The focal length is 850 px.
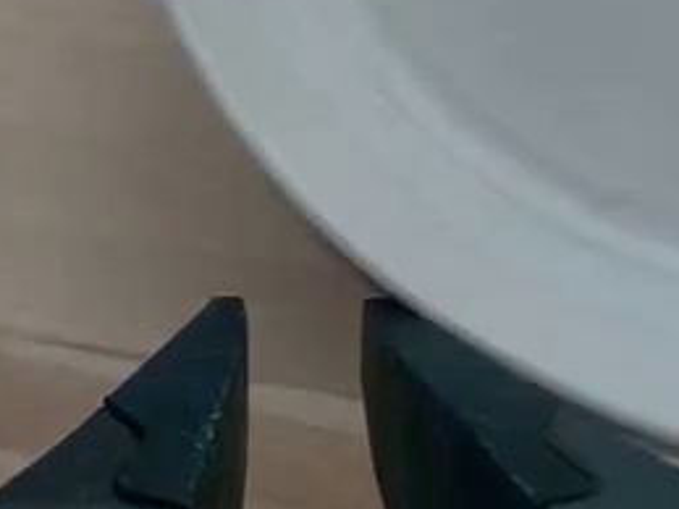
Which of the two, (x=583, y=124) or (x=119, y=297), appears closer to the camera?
(x=583, y=124)

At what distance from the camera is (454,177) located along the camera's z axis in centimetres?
12.1

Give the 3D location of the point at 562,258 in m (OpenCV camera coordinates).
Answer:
(0.029, 0.000, 0.119)

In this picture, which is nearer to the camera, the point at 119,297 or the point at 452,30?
the point at 452,30

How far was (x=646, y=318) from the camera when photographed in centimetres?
11.5

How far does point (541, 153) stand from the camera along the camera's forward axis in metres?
0.13

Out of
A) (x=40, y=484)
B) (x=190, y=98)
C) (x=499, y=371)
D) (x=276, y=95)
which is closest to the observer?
(x=40, y=484)

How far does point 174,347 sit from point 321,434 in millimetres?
233

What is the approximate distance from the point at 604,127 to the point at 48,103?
0.11m

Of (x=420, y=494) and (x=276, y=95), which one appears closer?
(x=420, y=494)

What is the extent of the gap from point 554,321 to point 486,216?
0.058ft

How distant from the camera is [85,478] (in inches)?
2.39

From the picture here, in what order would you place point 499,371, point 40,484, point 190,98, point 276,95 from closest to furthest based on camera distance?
point 40,484, point 499,371, point 276,95, point 190,98

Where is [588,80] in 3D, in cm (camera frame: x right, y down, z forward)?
(3.6, -2.6, 12.8)

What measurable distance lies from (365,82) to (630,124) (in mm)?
39

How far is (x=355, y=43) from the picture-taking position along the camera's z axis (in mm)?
125

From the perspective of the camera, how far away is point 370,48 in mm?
126

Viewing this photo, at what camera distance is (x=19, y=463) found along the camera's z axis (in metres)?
0.33

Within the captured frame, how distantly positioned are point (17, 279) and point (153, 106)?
0.05 m

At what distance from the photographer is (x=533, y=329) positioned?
108 mm

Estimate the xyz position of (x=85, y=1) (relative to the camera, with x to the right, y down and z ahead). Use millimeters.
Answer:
(-54, -54, 172)

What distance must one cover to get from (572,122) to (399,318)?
0.05 metres

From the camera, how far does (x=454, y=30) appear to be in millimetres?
128
